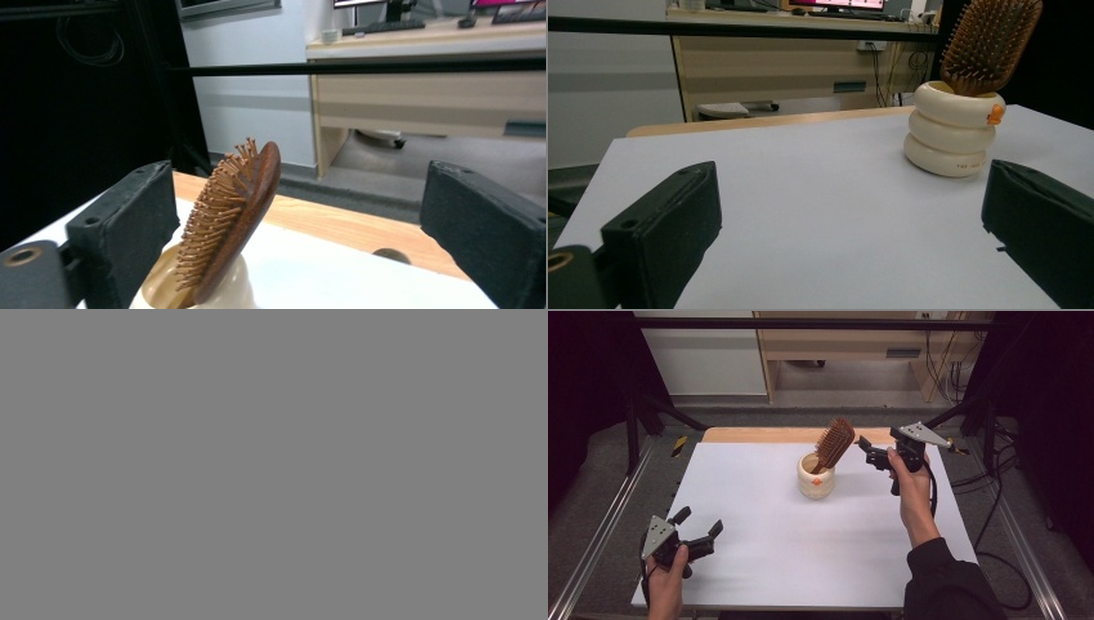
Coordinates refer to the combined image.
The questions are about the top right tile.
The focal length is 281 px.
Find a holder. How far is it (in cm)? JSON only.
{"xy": [954, 135], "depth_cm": 31.4}
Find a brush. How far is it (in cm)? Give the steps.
Pixel: (991, 41)
Opposite edges: (953, 26), (1020, 56)
Apparent size = √((1020 − 953)² + (56 − 26)²) = 73 px
Real size ≈ 8.5 cm
Depth = focal length × real size ÷ apparent size = 281 × 8.5 ÷ 73 = 32.7 cm
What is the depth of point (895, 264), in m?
0.22
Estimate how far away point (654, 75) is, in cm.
121.3
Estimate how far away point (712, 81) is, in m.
1.35
